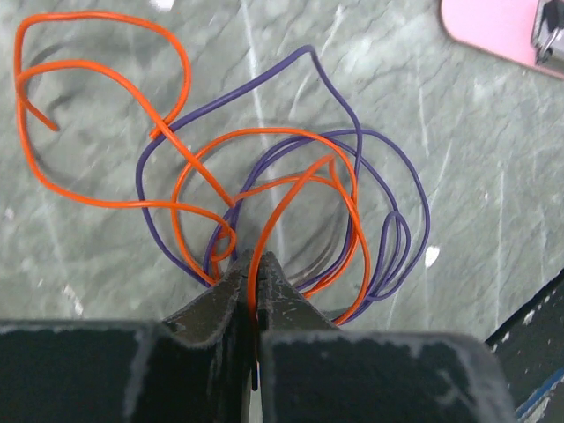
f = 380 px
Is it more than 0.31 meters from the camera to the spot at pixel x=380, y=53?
nope
